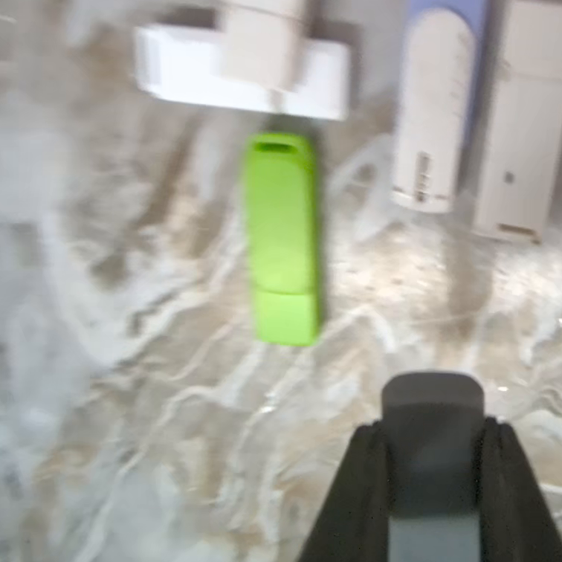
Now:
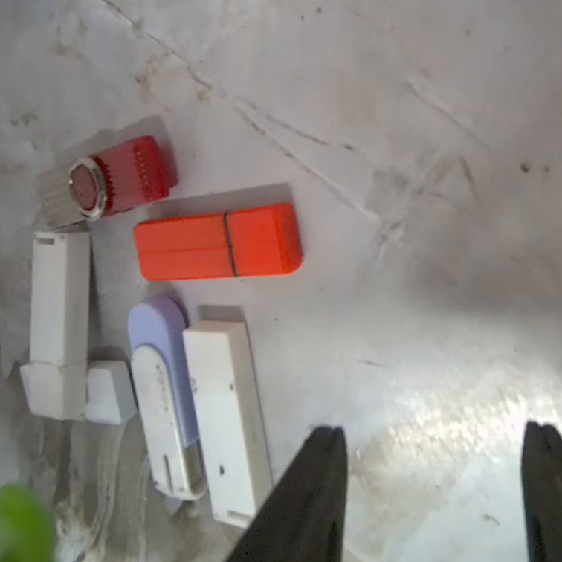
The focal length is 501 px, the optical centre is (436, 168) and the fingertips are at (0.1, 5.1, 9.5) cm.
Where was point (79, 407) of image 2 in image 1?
[283, 86]
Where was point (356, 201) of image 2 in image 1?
out of view
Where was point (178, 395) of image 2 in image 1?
[470, 82]
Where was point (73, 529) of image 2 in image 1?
[163, 262]
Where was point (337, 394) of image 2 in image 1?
out of view
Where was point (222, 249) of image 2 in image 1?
out of view
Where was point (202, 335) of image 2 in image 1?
[544, 7]
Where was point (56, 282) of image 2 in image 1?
out of view
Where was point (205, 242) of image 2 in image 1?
out of view
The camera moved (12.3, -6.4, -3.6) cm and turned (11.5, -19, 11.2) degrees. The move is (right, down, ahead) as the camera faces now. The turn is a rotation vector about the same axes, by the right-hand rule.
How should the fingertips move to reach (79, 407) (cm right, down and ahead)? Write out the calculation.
Match in image 1: (283, 86)
Lens distortion: small
With the camera's turn undone = (283, 86) rotated by (-11.5, 19, -11.2) degrees = (451, 203)
Shift in x = 451 - 79 = 372 px
Pixels from centre = 451 - 436 = 15 px
Depth = (focal length × move right - pixels from centre × move ahead) / shift = (501 × 12.3 - 15 × (-3.6)) / 372 = (6162.3 - (-54)) / 372 = 6216.3 / 372 = 16.7 cm
Right of the camera ≈ -11.9 cm
Down from the camera ≈ 7.5 cm
From the fingertips = (right, down, depth) - fingertips = (-11.9, 7.5, 16.7) - (0.1, 5.1, 9.5) = (-12.0, 2.4, 7.2) cm
Between the fingers? no
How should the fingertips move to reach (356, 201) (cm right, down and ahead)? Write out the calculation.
Match in image 1: out of view, so can't triangulate
Depth ≈ 12.4 cm
Right of the camera = (x - centre x) × depth / focal length = (356 - 436) × 12.4 / 501 = -2.0 cm
Down from the camera = (y - centre y) × depth / focal length = (201 - 168) × 12.4 / 501 = 0.8 cm
From the fingertips = (right, down, depth) - fingertips = (-2.0, 0.8, 12.4) - (0.1, 5.1, 9.5) = (-2.1, -4.3, 2.9) cm
Between the fingers? no
